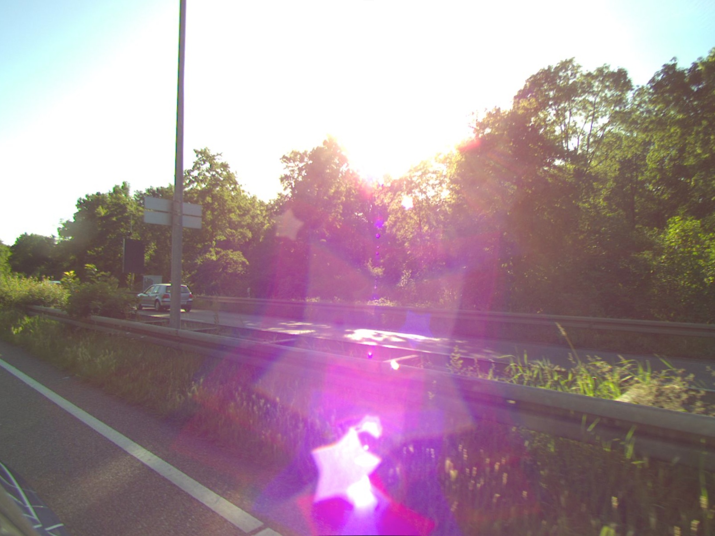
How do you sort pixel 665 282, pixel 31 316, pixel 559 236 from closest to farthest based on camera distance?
pixel 31 316, pixel 665 282, pixel 559 236

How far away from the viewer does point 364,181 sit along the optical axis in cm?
3817

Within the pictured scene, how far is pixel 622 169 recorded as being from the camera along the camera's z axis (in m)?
43.8

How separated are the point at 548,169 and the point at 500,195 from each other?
3232 mm

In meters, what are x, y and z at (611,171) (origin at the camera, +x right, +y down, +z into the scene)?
(21.44, -7.90, 36.93)

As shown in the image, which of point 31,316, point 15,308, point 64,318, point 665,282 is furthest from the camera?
point 665,282

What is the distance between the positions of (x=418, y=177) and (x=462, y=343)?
20512 mm

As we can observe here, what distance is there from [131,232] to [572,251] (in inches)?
1724

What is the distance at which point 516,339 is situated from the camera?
12856 millimetres

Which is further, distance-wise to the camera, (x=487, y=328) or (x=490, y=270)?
(x=490, y=270)

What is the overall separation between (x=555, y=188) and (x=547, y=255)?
2.49 metres

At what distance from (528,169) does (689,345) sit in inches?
326

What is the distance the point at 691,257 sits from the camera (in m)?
13.4

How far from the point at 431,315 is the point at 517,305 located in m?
4.01

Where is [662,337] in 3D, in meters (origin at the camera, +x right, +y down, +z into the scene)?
(7.67, 1.71, 10.97)

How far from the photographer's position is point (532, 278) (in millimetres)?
17141

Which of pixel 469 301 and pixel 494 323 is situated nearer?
pixel 494 323

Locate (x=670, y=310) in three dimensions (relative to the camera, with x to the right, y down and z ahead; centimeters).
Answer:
(979, 129, 1366)

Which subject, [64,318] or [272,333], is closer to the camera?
[64,318]

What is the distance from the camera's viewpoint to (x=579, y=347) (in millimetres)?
11621

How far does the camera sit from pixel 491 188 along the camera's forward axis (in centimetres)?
1707

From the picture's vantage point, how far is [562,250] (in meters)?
16.4

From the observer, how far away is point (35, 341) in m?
9.33
